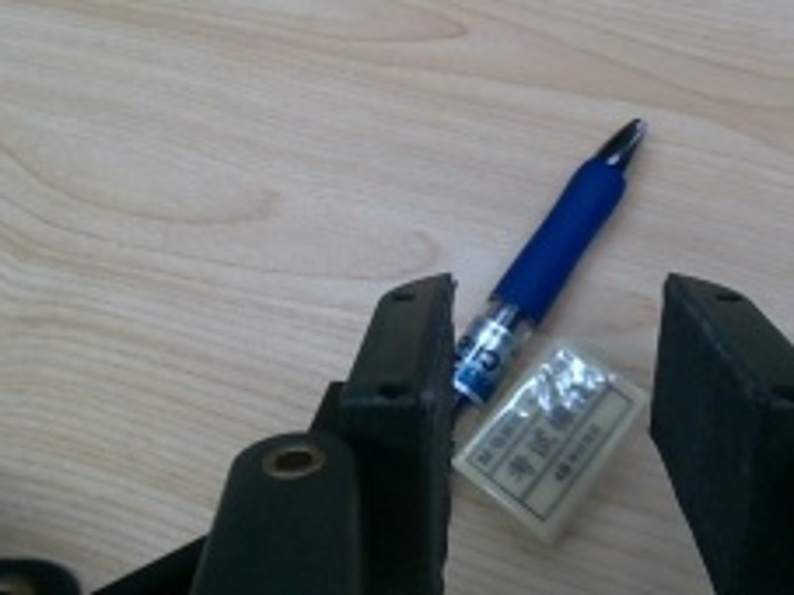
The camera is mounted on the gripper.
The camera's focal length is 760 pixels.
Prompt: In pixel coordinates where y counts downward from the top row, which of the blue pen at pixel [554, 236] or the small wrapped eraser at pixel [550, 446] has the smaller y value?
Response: The blue pen.

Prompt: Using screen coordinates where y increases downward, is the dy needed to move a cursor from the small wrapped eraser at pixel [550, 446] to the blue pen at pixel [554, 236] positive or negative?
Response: Negative.

